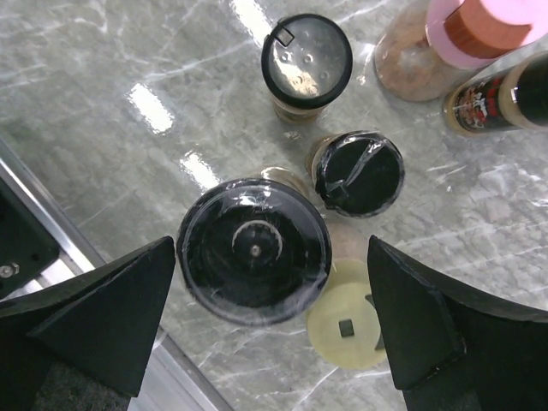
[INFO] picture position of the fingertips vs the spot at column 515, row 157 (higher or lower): lower
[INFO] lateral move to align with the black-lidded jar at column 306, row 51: 16 millimeters to the right
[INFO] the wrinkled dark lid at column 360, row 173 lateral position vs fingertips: 41 millimeters to the right
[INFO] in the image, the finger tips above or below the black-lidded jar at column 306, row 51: below
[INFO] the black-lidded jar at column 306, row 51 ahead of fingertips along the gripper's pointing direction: 63 millimeters
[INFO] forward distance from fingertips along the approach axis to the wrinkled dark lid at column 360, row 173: 27 millimeters
